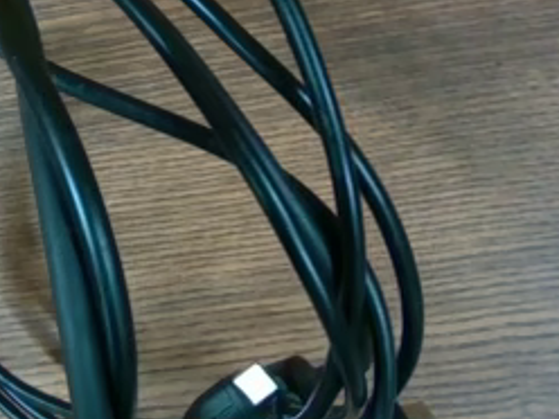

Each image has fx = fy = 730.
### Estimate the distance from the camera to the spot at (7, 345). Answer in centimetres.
19.9

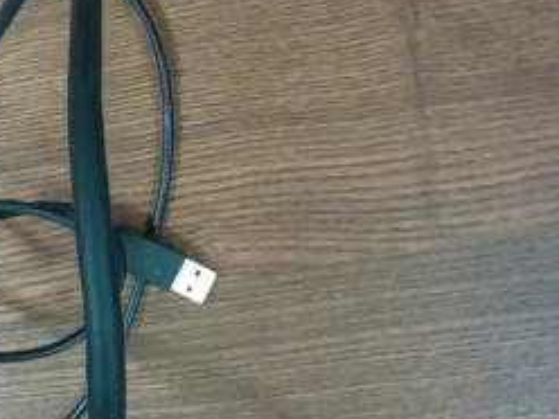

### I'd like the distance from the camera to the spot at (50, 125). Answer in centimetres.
24.4

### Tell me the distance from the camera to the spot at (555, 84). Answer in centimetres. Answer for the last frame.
26.7

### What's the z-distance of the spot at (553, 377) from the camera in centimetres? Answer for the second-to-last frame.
21.3

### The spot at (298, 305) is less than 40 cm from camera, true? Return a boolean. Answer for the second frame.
true

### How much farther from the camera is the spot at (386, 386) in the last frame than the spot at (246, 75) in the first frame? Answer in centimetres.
5.4

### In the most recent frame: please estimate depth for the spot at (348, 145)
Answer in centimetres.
25.8

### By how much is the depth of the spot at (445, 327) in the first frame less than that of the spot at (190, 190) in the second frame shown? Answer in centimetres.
4.0

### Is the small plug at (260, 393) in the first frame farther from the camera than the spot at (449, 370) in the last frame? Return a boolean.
false

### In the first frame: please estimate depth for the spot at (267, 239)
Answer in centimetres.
20.7

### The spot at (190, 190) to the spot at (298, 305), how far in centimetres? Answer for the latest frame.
5.3

